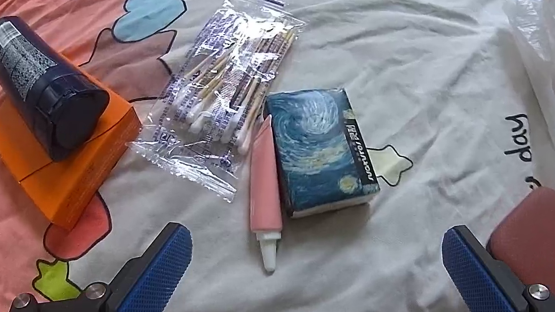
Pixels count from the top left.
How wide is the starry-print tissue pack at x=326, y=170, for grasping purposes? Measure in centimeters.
4.4 cm
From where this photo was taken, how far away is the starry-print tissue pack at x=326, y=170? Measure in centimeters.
14.3 cm
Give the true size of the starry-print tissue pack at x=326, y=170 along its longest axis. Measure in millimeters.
64 mm
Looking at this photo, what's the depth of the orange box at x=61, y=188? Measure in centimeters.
11.1 cm
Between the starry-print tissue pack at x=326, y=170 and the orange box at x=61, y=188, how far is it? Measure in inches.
5.3 in
